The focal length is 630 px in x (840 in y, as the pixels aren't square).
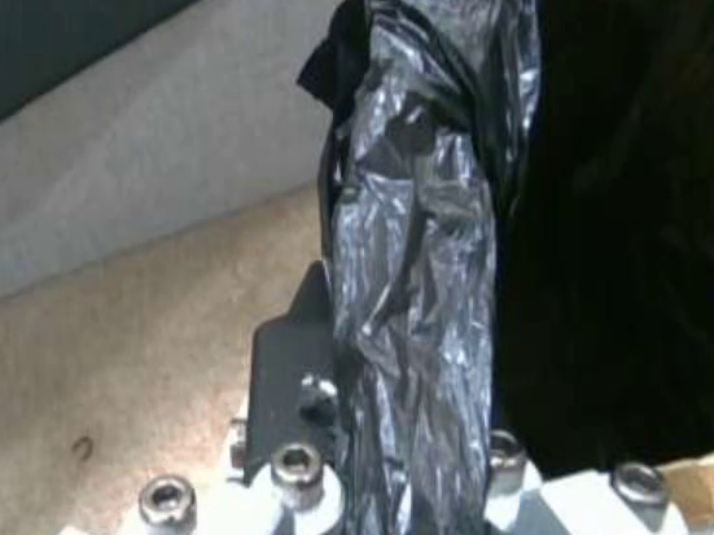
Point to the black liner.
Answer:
[415,340]

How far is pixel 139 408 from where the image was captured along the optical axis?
0.45 metres

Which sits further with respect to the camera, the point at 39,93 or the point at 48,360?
the point at 48,360

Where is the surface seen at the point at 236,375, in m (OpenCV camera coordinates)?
(-0.091, 0.061, 0.460)

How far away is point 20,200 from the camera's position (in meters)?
0.44

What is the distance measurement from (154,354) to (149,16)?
196 millimetres

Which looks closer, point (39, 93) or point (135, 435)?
point (39, 93)

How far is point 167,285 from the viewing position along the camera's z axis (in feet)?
1.66

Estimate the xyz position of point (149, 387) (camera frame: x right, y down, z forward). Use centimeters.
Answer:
(-15.9, 6.9, 45.9)

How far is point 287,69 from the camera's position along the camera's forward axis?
458 millimetres

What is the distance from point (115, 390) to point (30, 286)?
0.12 m

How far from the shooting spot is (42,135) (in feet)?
1.35

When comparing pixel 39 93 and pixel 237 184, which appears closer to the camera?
pixel 39 93

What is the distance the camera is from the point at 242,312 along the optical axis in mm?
487

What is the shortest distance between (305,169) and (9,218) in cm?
23.7

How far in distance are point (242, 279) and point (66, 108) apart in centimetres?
16.7

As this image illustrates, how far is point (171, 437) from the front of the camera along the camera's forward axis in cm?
43.6

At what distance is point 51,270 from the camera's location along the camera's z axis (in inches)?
19.81
